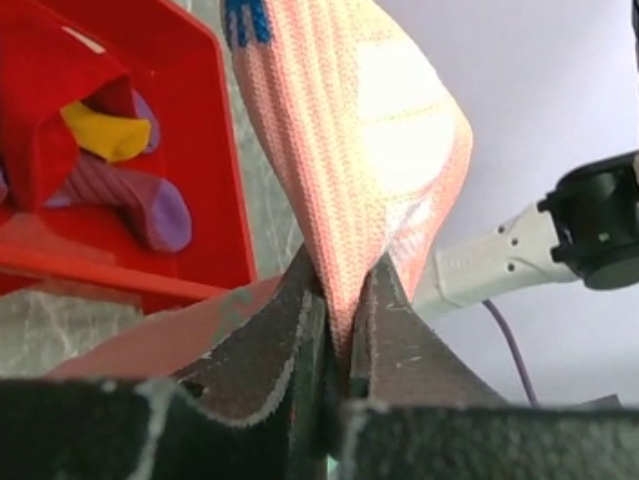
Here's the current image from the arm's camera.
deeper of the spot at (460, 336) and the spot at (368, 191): the spot at (460, 336)
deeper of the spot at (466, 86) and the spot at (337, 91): the spot at (466, 86)
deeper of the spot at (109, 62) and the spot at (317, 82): the spot at (109, 62)
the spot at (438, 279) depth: 62.0 centimetres
